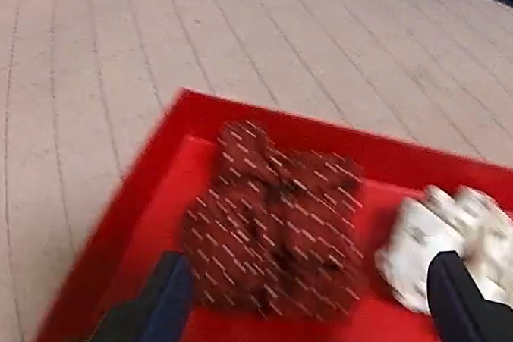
With a horizontal ruler's zero at the left edge of the photo, which has the smaller reading, the dark red dotted scrunchie @ (x=278, y=230) or the white dotted scrunchie @ (x=484, y=253)? Format: JSON
=> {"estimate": "the dark red dotted scrunchie"}
Which way would a fan aimed from the dark red dotted scrunchie @ (x=278, y=230) at the white dotted scrunchie @ (x=484, y=253) push the air, right or left as seen by the camera? Format: JSON
=> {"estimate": "right"}
